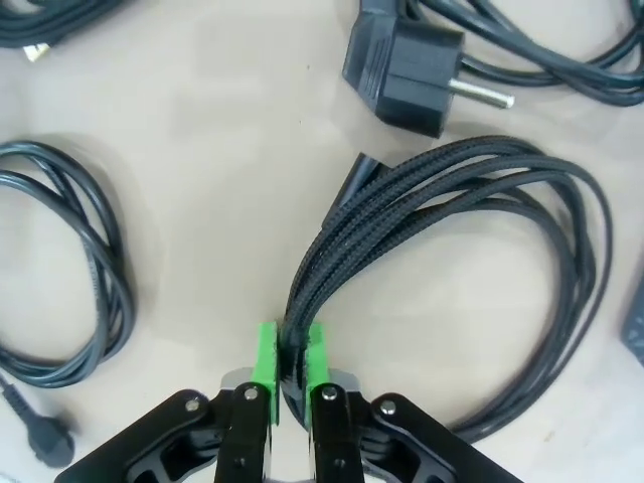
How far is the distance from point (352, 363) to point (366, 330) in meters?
0.020

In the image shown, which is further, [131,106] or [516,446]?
[516,446]

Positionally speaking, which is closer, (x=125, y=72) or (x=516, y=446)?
(x=125, y=72)

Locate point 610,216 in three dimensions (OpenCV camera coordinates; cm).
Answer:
(14.3, -1.6, 14.1)

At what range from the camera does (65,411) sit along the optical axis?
0.617 ft

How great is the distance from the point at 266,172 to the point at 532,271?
0.128 m

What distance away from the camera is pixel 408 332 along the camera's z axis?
0.535 ft

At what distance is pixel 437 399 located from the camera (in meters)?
0.180

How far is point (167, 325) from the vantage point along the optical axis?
16.1 cm

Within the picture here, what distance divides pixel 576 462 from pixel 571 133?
27.3 centimetres

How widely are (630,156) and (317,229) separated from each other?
161 mm

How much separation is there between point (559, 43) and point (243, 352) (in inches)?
7.92

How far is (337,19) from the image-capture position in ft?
0.377

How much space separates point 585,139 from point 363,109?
0.103 metres

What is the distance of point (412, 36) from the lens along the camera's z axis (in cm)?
9.2

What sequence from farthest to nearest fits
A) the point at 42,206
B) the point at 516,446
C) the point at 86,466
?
the point at 516,446
the point at 42,206
the point at 86,466

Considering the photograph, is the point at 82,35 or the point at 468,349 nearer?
the point at 82,35

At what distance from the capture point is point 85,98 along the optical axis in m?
0.121

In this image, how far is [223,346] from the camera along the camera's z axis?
16.5 cm

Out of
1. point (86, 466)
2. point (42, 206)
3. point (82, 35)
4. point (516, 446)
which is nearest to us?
point (86, 466)

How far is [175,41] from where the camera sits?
0.116 meters

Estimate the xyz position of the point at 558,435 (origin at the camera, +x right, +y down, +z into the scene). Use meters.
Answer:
(0.172, 0.134, 0.201)

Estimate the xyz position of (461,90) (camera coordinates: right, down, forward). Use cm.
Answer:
(4.1, -4.7, 9.6)
